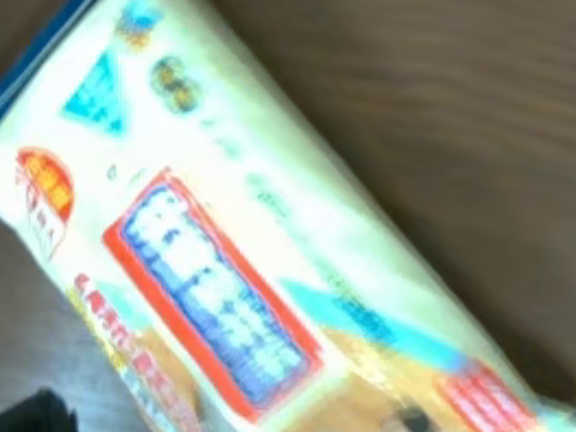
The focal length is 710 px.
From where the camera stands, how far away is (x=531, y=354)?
0.232m

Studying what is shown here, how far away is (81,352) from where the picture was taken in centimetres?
31.1

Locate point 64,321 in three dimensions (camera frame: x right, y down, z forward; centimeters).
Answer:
(-9.1, 4.3, 31.3)

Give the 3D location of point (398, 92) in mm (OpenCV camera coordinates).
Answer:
(39, -43, 240)

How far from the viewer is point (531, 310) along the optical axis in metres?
0.230

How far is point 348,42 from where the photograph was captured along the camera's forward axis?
9.68 inches

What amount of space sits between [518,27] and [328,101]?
71 millimetres

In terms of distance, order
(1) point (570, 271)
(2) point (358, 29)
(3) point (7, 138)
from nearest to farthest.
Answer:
(1) point (570, 271)
(2) point (358, 29)
(3) point (7, 138)

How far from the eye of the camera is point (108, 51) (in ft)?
0.804

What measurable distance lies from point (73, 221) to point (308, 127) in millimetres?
88

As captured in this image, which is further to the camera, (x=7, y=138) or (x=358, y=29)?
(x=7, y=138)

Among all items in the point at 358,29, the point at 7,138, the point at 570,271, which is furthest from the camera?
the point at 7,138

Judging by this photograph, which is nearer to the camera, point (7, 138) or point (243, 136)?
point (243, 136)

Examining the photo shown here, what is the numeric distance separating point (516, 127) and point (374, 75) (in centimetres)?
5.3

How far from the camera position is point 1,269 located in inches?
12.76

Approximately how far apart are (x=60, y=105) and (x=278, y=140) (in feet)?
0.270

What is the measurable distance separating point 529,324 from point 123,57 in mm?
162

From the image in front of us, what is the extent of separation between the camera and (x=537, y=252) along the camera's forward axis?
0.227m

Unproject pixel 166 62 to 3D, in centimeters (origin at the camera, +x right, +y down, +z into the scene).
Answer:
(-3.8, -5.0, 23.6)

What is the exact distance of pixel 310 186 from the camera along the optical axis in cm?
22.5

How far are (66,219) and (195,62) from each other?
74mm

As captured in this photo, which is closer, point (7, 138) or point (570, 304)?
point (570, 304)

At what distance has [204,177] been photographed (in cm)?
23.3
